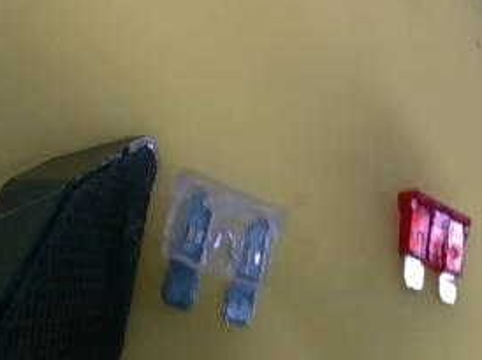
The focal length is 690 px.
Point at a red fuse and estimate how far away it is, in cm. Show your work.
Pixel: (435, 230)
Endpoints: (419, 289), (435, 202)
Size in pixels = sqrt((435 - 419)^2 + (289 - 202)^2) = 88 px
Physical size ≈ 1.7 cm
Distance = focal length * physical size / size in pixels = 690 * 1.7 / 88 = 13.3 cm
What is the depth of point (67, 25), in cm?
9.8
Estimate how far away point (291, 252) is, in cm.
11.2
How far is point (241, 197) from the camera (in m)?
0.108
